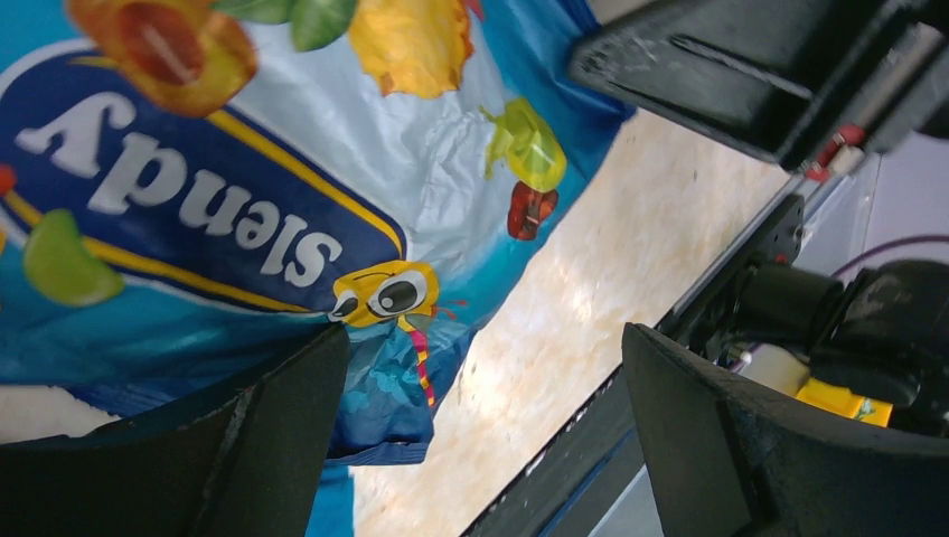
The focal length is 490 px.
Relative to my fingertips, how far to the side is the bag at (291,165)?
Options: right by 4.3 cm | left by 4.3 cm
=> left by 4.3 cm
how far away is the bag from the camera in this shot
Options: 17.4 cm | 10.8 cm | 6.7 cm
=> 10.8 cm
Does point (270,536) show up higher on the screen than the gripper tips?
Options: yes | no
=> no
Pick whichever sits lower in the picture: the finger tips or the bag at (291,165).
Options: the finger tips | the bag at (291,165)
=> the finger tips
